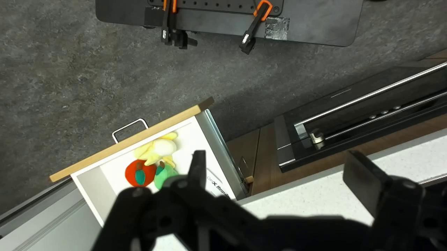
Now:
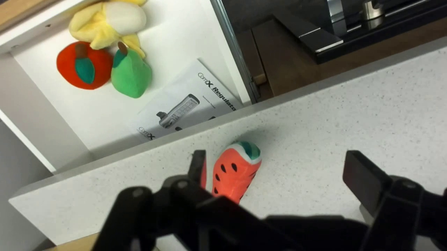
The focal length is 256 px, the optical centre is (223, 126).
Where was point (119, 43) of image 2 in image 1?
[160, 161]
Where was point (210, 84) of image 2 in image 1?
[215, 183]
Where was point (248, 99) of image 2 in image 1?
[234, 197]
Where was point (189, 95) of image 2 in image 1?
hidden
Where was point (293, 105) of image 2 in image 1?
[254, 203]
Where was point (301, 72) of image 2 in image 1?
[271, 178]
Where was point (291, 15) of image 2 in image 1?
[283, 126]
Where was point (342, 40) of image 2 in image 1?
[294, 158]
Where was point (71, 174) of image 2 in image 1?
hidden
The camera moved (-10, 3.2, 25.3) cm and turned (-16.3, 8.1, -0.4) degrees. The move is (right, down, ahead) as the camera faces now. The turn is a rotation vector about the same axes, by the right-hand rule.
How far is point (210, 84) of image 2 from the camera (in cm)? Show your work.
In image 1: (215, 183)
Lens distortion: small
Without the rotation = (215, 183) rotated by (16.3, -8.1, 0.4) degrees = (179, 109)
Shift in x = 179 − 210 = -31 px
Pixels from centre = 179 − 223 = -44 px
Depth = (focal length × move right − pixels from centre × move ahead) / shift = (256 × (-10) − (-44) × 25.3) / (-31) = (-2560 − (-1113.2)) / (-31) = -1446.8 / (-31) = 46.7 cm
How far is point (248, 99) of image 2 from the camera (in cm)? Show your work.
In image 1: (234, 197)
Lens distortion: small
Without the rotation = (234, 197) rotated by (16.3, -8.1, 0.4) degrees = (198, 122)
Shift in x = 198 − 248 = -50 px
Pixels from centre = 198 − 223 = -25 px
Depth = (focal length × move right − pixels from centre × move ahead) / shift = (256 × (-10) − (-25) × 25.3) / (-50) = (-2560 − (-632.5)) / (-50) = -1927.5 / (-50) = 38.5 cm
